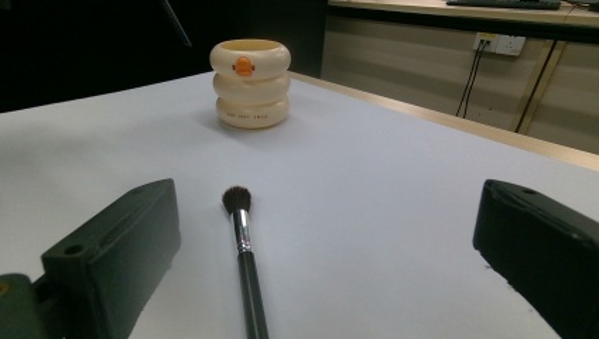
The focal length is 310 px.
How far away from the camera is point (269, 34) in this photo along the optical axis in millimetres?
1189

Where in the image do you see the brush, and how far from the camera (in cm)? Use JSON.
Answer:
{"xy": [243, 262], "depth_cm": 20.6}

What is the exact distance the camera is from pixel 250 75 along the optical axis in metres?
0.36

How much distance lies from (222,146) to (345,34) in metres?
1.48

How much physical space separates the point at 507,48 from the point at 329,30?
2.794ft

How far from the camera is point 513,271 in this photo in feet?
0.26

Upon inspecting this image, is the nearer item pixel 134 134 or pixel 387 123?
pixel 134 134

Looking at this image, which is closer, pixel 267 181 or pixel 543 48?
pixel 267 181

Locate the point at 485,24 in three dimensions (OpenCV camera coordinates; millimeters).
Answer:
(579, -451, 943)

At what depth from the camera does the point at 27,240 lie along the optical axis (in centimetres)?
23.2

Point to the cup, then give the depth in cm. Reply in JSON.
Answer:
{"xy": [252, 82], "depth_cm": 36.8}

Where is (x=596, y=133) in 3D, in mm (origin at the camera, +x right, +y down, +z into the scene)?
(1142, -140, 1167)

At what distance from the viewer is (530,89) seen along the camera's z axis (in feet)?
4.05

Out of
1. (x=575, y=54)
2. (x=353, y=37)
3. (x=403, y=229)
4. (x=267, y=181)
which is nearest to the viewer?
(x=403, y=229)

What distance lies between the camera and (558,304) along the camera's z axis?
68mm

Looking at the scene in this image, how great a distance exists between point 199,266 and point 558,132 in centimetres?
153.9

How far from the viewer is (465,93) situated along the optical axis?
4.530 feet

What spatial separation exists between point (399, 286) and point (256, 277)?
0.09 meters

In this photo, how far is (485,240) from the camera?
0.09m
